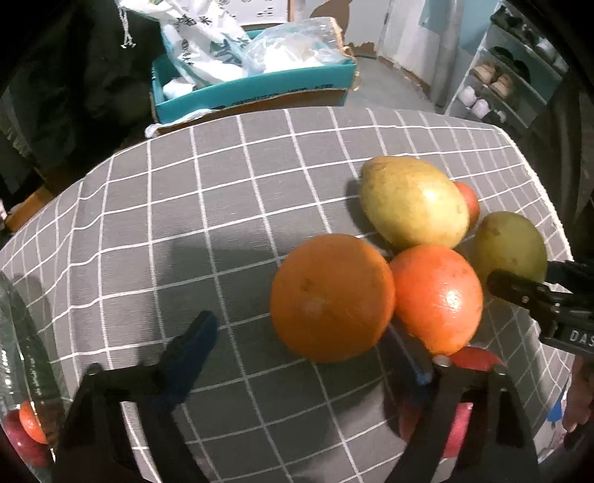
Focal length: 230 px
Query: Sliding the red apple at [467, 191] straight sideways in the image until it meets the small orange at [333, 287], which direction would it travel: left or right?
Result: left
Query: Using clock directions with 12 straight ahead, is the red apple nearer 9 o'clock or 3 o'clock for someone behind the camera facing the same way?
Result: 3 o'clock
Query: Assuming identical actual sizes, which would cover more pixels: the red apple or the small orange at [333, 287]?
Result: the small orange
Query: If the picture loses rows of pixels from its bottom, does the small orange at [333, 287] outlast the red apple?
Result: no
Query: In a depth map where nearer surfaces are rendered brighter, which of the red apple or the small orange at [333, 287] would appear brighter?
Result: the small orange
